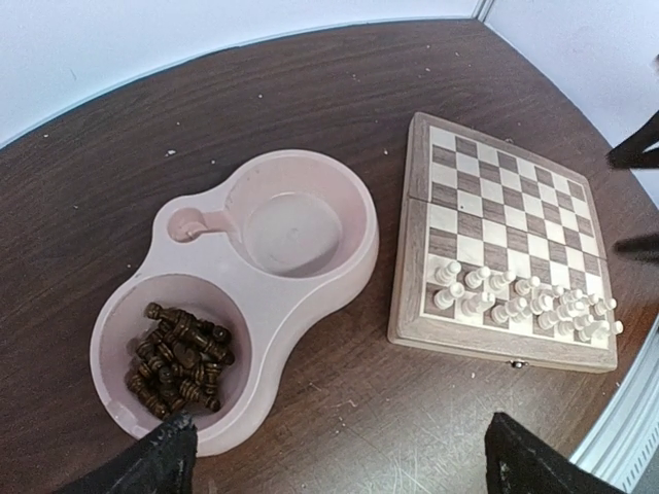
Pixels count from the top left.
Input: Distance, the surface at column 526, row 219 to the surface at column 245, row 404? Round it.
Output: 0.35m.
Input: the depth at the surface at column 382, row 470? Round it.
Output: 0.25m.
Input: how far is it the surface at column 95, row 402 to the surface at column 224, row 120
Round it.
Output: 0.34m.
